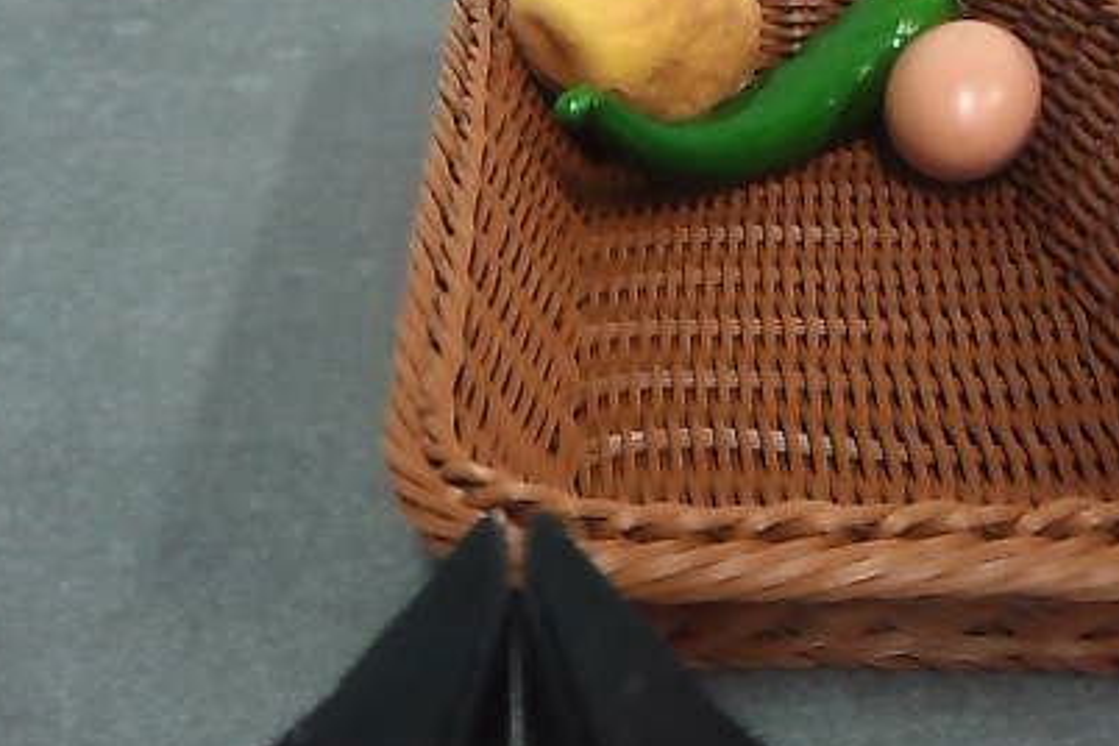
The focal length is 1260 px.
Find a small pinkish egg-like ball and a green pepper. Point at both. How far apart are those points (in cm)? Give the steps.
Small pinkish egg-like ball: at (958, 98), depth ≈ 35.7 cm
Green pepper: at (775, 98), depth ≈ 37.9 cm
Gap across the image ≈ 4.7 cm
Depth gap = 37.9 − 35.7 = 2.2 cm
Total distance = √(gap across the image² + depth gap²) = √(4.7² + 2.2²) = 5.2 cm
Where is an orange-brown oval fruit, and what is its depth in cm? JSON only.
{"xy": [636, 12], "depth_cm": 34.8}
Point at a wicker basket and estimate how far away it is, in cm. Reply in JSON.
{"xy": [861, 530], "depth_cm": 19.6}
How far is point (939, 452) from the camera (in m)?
0.288
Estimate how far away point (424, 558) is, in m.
0.276
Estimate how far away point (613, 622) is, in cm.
9.8
